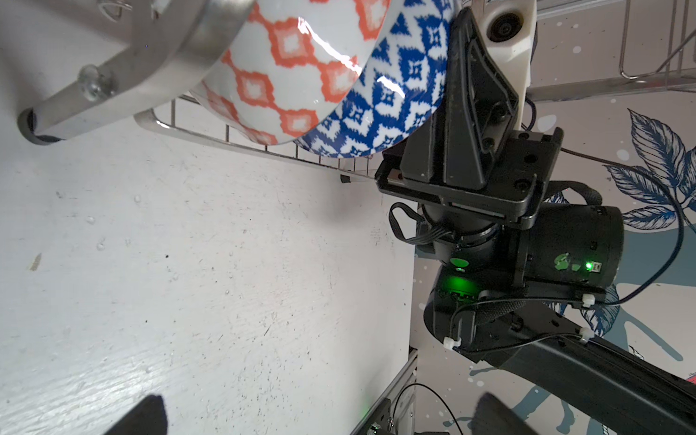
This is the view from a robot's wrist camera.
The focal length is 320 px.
### What's the camera depth reading for pixel x=628, y=369?
A: 141 millimeters
B: 72 millimeters
C: 278 millimeters
C: 278 millimeters

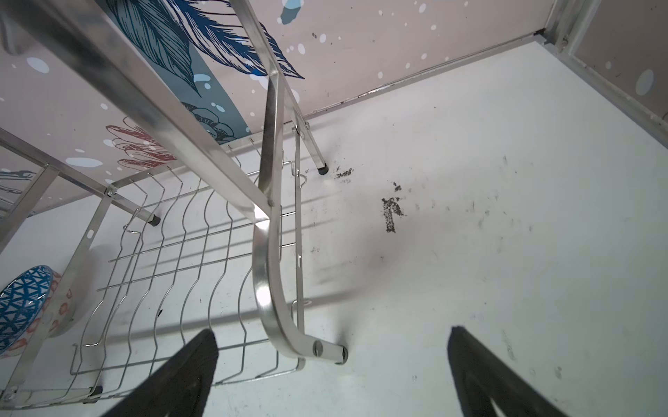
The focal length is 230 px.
### What's the camera depth reading for pixel x=229, y=398?
A: 55 millimeters
B: 116 millimeters
C: 241 millimeters
C: 241 millimeters

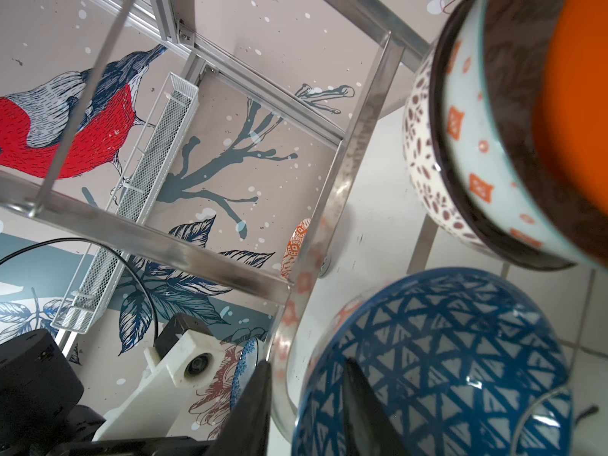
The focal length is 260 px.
### What's the camera depth reading for pixel x=398, y=360?
A: 91 millimeters
B: 141 millimeters
B: 141 millimeters

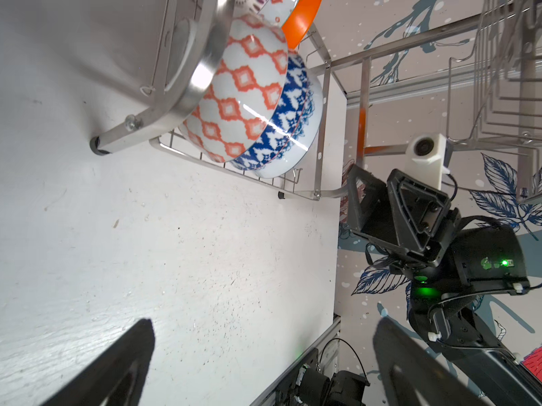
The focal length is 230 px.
### What's the camera depth reading for pixel x=200, y=288?
A: 148 millimeters
B: 297 millimeters
B: 297 millimeters

